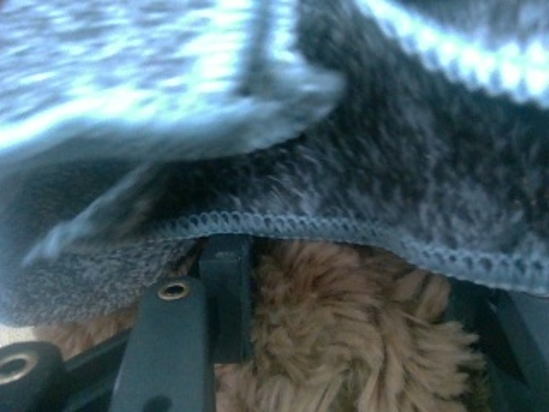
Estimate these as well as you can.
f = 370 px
Estimate how far the surface at (373, 302) lies from the brown fur @ (340, 335) in the physical scene. Report lengths in mm.
Answer: 11 mm
How long would a straight line from the surface at (512, 321) to the surface at (359, 371) be?
[1] 59 mm [2] 108 mm [3] 33 mm
Answer: [3] 33 mm
how far away is the surface at (433, 282) from the camera in this shot
[1] 55 mm [2] 83 mm
Answer: [2] 83 mm
Camera-to-surface at (512, 321) range?
[1] 109 mm [2] 65 mm
Answer: [2] 65 mm
Is the brown fur @ (340, 335) less than 100 mm from the camera?
[1] Yes [2] No
Answer: [1] Yes
is the camera less than 50 mm away from the surface at (373, 302)
[1] No [2] Yes
Answer: [1] No
Tell me how far it is between the surface at (374, 260) and the surface at (361, 270). Report lengths in mm.
Answer: 4 mm
How far away from the viewer does the surface at (417, 277) sit?
[1] 261 mm [2] 149 mm [3] 48 mm [4] 85 mm
Answer: [4] 85 mm
